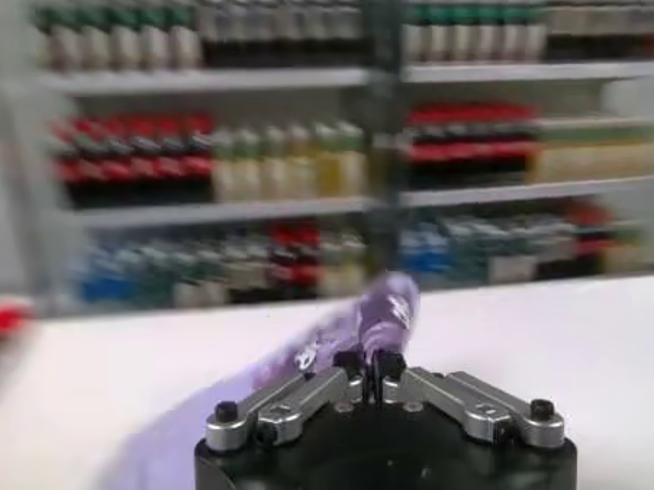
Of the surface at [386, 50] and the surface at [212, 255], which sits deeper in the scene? the surface at [212, 255]
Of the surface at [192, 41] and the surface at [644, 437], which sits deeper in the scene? the surface at [192, 41]
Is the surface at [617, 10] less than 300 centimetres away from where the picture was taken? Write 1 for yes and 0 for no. 1
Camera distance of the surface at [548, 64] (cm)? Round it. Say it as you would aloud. one hundred thirty-nine centimetres
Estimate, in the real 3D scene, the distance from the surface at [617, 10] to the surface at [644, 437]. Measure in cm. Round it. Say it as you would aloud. one hundred forty-two centimetres
